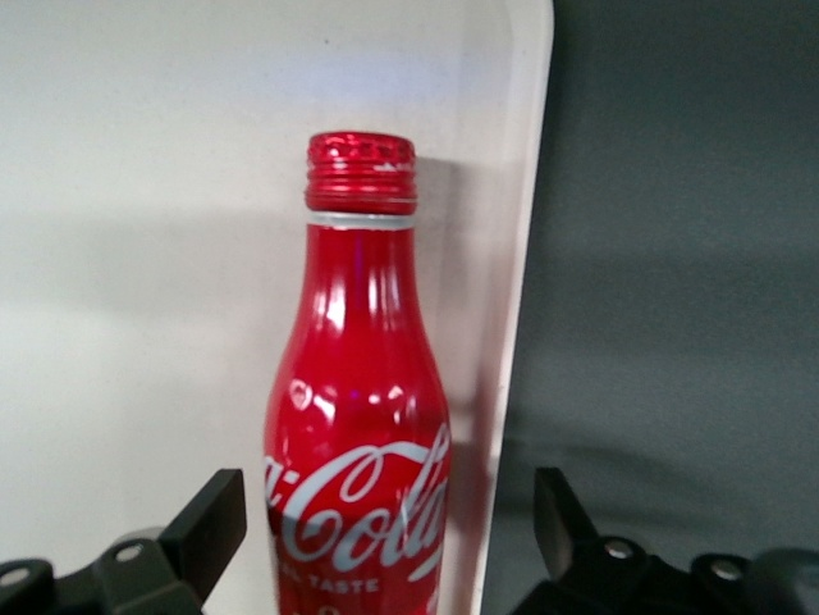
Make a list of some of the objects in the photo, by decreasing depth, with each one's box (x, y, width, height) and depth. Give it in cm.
- white plastic tray: [0, 0, 553, 615]; 17.1 cm
- red coca-cola bottle: [264, 132, 186, 483]; 11.9 cm

